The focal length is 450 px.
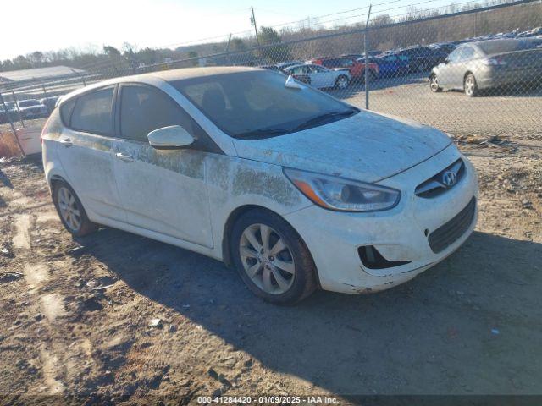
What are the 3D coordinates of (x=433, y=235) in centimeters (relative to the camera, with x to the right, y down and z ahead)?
(105, 21, 289)

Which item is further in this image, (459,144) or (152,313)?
(459,144)

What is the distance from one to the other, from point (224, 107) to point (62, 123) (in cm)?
237

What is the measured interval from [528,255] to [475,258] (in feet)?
1.34

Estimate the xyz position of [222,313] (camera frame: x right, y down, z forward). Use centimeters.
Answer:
(-37, 83, 337)

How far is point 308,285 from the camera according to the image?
3.04m

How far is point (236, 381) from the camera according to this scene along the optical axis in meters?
2.64

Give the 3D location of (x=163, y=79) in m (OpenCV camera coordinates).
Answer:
(-0.93, -1.07, 3.87)

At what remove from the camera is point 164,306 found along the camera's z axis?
3.57m

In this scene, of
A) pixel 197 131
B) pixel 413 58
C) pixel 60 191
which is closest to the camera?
pixel 197 131

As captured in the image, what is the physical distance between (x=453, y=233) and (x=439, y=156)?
0.57 m

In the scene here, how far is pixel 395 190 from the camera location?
281 cm

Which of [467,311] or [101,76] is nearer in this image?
[467,311]

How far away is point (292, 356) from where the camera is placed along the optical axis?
110 inches

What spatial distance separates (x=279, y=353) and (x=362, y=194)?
3.74 feet

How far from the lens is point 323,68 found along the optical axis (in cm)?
1919

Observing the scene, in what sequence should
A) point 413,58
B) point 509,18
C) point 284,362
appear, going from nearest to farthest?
point 284,362, point 509,18, point 413,58

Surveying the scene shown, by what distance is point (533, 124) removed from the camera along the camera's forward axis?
8.12 m

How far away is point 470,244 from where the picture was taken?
3.87m

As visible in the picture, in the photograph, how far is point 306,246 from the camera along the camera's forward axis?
115 inches

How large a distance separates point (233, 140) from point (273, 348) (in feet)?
4.88

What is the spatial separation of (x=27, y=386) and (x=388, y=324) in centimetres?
238

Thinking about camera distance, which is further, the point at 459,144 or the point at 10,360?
the point at 459,144
